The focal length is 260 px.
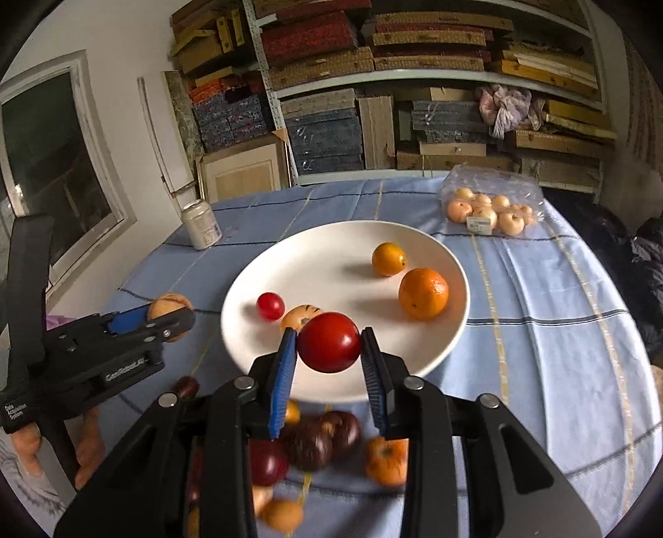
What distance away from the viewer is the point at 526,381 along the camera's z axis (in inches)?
6.27

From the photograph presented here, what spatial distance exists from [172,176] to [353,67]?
1204mm

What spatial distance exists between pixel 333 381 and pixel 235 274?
0.246 meters

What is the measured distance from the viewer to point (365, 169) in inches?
50.38

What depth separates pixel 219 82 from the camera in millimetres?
1156

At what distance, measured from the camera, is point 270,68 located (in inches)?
38.49

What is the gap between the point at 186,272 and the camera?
1.362 ft

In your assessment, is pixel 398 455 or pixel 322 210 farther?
pixel 322 210

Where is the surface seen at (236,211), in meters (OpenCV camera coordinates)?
(-0.228, -0.153, 0.594)

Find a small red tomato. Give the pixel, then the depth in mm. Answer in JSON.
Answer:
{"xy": [270, 306], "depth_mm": 258}

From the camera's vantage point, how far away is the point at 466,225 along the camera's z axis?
0.359 m

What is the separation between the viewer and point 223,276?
1.245ft

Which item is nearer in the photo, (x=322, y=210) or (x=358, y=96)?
(x=322, y=210)

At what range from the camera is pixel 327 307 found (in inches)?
10.94

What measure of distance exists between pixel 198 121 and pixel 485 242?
5.824 feet

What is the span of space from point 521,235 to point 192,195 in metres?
1.718

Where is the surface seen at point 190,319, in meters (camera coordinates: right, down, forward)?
(-0.111, 0.038, 0.183)

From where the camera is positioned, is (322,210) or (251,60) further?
(251,60)
